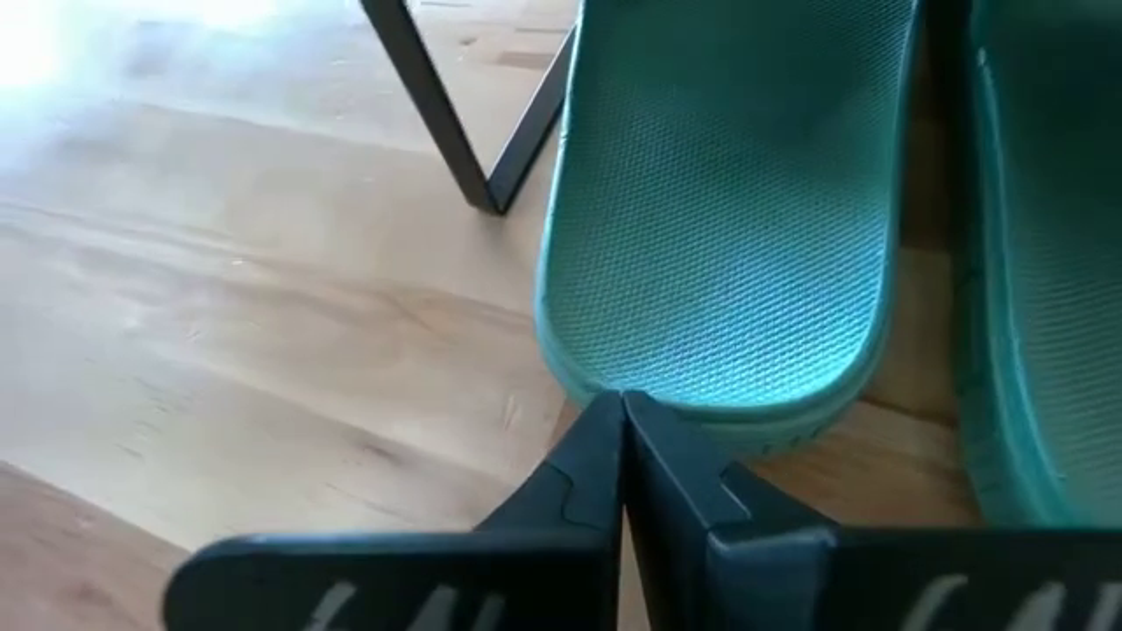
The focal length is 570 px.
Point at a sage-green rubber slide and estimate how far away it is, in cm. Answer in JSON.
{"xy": [714, 272], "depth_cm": 14.3}
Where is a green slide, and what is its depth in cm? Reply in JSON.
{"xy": [1035, 58], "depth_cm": 15.4}
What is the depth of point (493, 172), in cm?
19.0
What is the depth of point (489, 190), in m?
0.179
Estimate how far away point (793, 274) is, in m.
0.139
